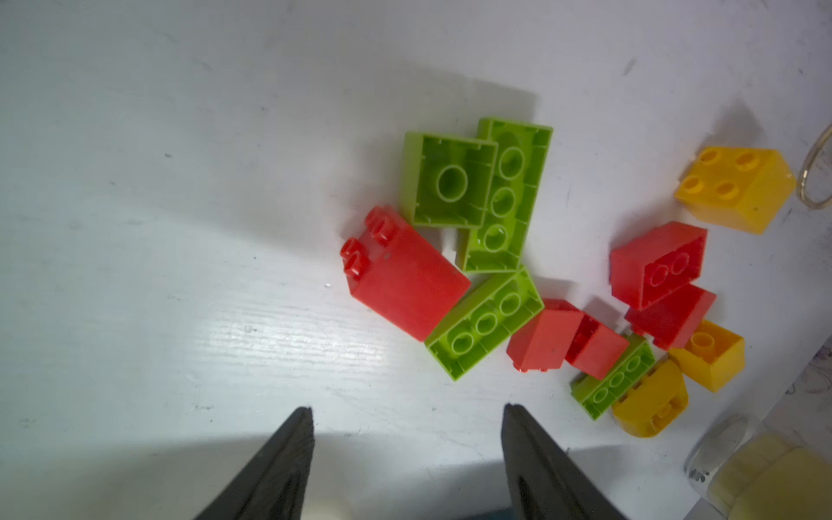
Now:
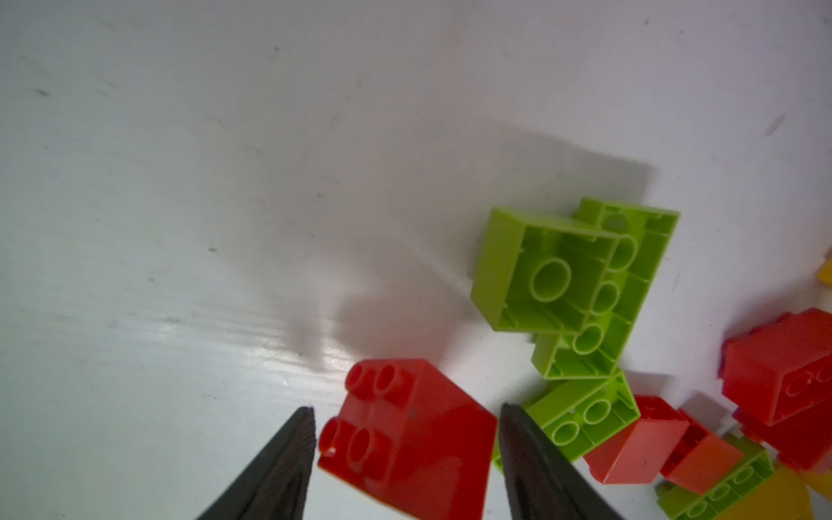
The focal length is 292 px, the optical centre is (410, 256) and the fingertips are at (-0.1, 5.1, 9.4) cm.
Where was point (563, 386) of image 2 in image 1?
[482, 285]
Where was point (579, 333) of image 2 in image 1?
[482, 230]
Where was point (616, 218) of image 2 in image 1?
[507, 136]
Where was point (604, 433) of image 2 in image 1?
[517, 323]
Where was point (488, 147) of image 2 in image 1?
[399, 76]
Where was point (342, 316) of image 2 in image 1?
[289, 219]
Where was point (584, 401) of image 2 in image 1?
[497, 293]
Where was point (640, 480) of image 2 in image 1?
[550, 366]
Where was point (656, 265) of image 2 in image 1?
[540, 173]
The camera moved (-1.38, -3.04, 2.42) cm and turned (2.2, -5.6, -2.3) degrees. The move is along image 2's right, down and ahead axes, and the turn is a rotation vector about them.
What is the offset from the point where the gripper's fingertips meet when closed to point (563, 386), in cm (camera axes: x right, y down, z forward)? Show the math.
In image 1: (482, 285)
Lens distortion: small
With the camera's turn undone = (482, 285) rotated by (-2.2, 5.6, 2.3) degrees = (512, 301)
Parallax in y = 301 - 386 = -85 px
Pixels from centre = 301 - 256 = 45 px
Depth = (focal length · move down - pixels from centre · move ahead) / parallax = (292 · (-3.04) - 45 · 2.42) / (-85) = (-887.68 - 108.9) / (-85) = -996.58 / (-85) = 11.7 cm
Right of the camera ≈ 6.2 cm
Down from the camera ≈ 4.9 cm
From the fingertips = (right, down, depth) - fingertips = (6.2, 4.9, 11.7) - (-0.1, 5.1, 9.4) = (6.3, -0.2, 2.3) cm
If I closed now, would that point be between the fingertips? no
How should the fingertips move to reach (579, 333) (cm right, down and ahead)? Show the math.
In image 1: (482, 230)
Lens distortion: small
With the camera's turn undone = (482, 230) rotated by (-2.2, 5.6, 2.3) degrees = (514, 244)
Parallax in y = 244 - 333 = -89 px
Pixels from centre = 244 - 256 = -12 px
Depth = (focal length · move down - pixels from centre · move ahead) / parallax = (292 · (-3.04) - (-12) · 2.42) / (-89) = (-887.68 - (-29.04)) / (-89) = -858.64 / (-89) = 9.6 cm
Right of the camera = (x - centre x) · depth / focal length = (579 - 410) · 9.6 / 292 = 5.6 cm
Down from the camera = (y - centre y) · depth / focal length = (333 - 256) · 9.6 / 292 = 2.5 cm
From the fingertips = (right, down, depth) - fingertips = (5.6, 2.5, 9.6) - (-0.1, 5.1, 9.4) = (5.7, -2.6, 0.2) cm
If I closed now, would that point be between the fingertips? no
